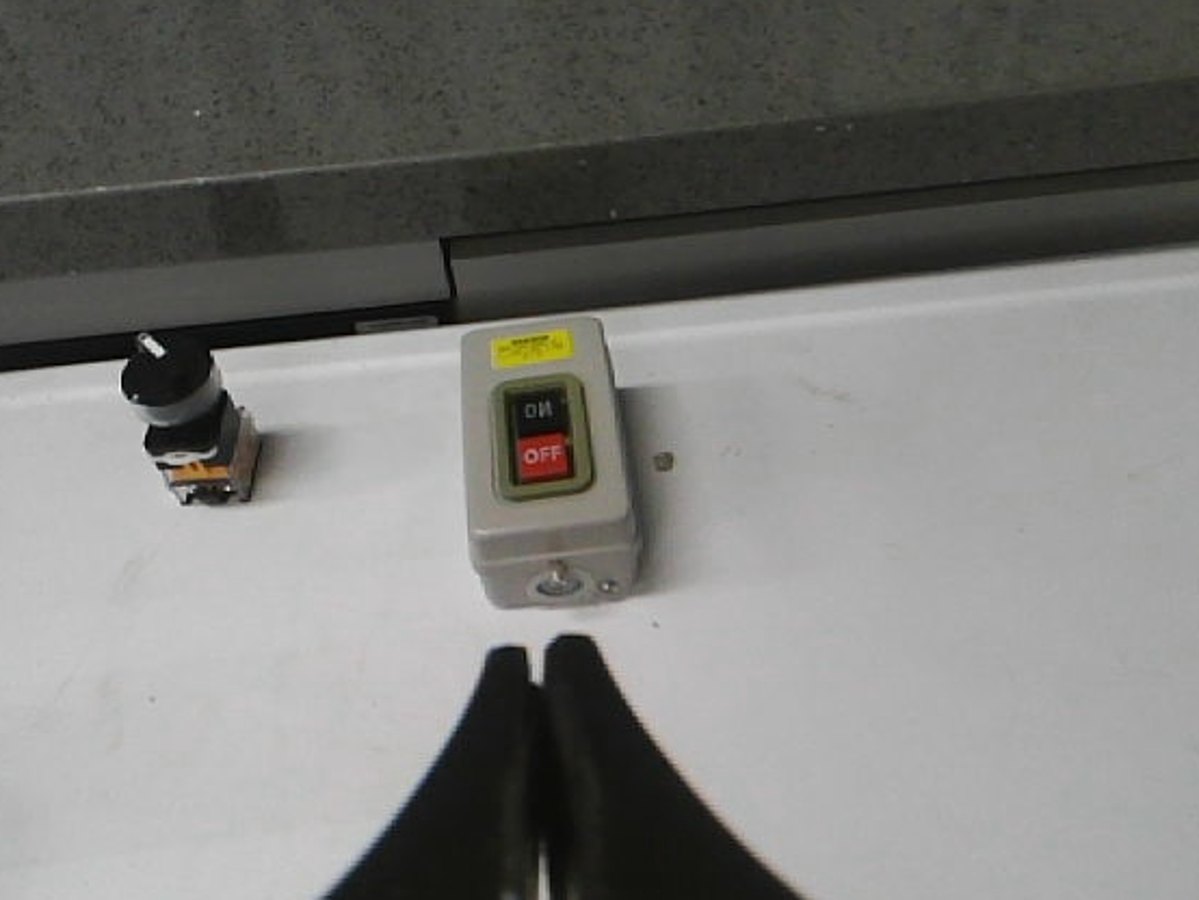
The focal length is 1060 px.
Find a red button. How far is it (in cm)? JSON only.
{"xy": [542, 455], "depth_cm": 37.1}
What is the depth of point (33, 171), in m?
0.438
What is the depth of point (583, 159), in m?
0.421
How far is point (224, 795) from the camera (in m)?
0.358
